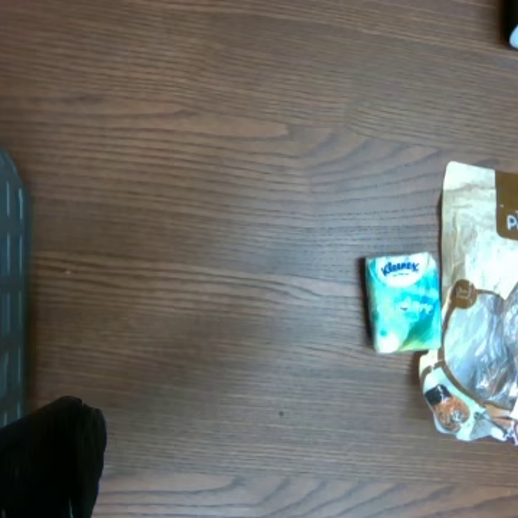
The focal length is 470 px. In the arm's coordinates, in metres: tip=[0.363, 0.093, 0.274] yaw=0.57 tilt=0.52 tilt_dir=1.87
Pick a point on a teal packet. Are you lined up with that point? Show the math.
Teal packet: pixel (403, 275)
Where the gripper would land: (259, 317)
Gap right in the picture ~ 0.109 m
Gap up in the picture ~ 0.035 m
Picture right, in the arm's axes = (cos(yaw), sin(yaw)) = (cos(0.57), sin(0.57)) = (0.842, 0.540)
Picture up, in the arm's axes = (-sin(yaw), cos(yaw)) = (-0.540, 0.842)
Move = gap right * picture right + gap up * picture up = 0.109 * (0.842, 0.540) + 0.035 * (-0.540, 0.842) = (0.073, 0.088) m
Target = tip + move = (0.363, 0.093) + (0.073, 0.088) = (0.436, 0.181) m
Length of the move = sqrt(0.073**2 + 0.088**2) = 0.114 m
Lined up (within 0.02 m)? 0.114 >= 0.02, so no
